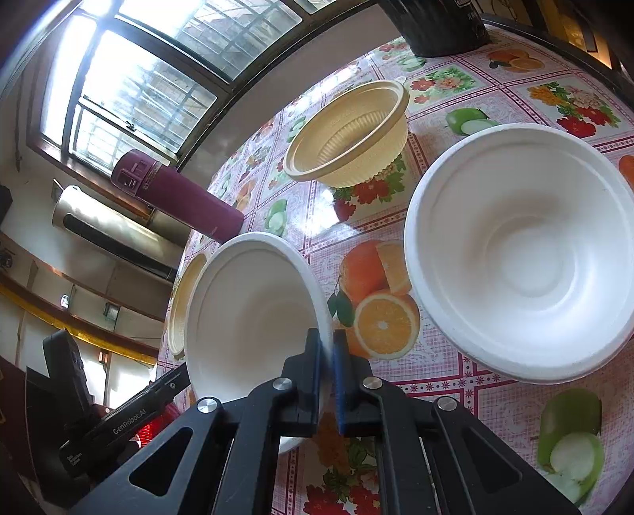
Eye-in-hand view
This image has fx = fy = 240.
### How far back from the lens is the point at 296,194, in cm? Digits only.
29.0

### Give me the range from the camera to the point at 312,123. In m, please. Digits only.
0.252

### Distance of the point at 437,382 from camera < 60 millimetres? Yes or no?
No.

